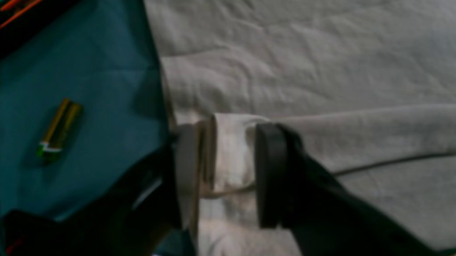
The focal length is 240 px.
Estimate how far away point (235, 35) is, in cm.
20.8
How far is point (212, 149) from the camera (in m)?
0.184
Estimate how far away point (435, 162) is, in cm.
20.8
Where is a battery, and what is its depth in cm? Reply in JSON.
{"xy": [59, 129], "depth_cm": 19.1}
